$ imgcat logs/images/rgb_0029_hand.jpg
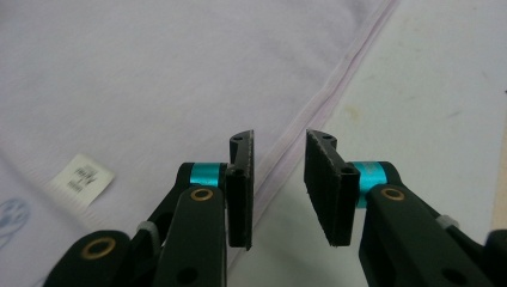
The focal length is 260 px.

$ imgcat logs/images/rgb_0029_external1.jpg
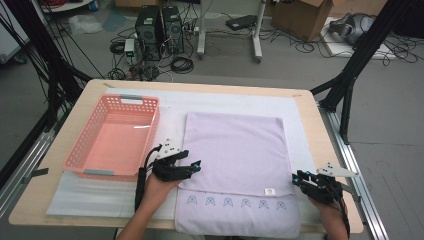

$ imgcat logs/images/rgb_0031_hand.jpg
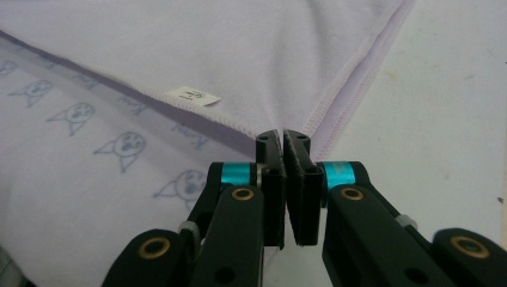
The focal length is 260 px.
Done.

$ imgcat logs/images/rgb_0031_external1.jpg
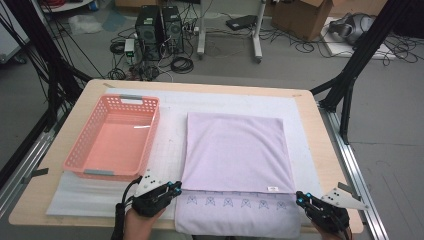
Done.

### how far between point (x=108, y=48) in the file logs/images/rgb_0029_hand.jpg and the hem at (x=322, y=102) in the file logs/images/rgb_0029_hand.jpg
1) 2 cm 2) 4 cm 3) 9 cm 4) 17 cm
4

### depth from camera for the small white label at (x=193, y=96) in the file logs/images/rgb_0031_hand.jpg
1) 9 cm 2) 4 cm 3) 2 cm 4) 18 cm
4

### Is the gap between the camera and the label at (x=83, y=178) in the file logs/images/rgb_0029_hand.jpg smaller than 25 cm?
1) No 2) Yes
2

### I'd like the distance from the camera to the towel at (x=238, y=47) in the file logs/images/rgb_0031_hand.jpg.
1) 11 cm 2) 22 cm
2

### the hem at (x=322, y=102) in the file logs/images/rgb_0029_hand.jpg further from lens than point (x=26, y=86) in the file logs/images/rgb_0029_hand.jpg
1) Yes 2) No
2

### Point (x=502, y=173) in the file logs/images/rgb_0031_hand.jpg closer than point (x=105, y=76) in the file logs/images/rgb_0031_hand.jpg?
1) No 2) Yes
2

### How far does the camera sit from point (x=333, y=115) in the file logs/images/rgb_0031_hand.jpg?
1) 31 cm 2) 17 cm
2

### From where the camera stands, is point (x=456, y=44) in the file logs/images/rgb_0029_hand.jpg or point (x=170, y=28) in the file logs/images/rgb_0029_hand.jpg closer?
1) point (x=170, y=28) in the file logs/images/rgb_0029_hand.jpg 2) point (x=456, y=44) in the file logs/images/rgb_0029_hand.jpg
2

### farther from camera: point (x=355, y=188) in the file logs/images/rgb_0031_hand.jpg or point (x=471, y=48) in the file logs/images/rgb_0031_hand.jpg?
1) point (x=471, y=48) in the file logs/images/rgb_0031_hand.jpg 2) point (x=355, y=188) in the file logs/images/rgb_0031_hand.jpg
1

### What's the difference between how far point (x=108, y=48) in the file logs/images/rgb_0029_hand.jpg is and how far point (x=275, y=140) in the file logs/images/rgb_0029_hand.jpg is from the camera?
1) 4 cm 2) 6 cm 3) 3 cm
2

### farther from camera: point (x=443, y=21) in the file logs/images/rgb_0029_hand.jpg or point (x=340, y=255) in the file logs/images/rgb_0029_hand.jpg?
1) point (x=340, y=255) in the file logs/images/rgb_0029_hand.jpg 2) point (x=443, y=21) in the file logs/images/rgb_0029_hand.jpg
2

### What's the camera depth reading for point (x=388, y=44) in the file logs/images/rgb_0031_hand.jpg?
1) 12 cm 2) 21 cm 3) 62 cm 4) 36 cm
2

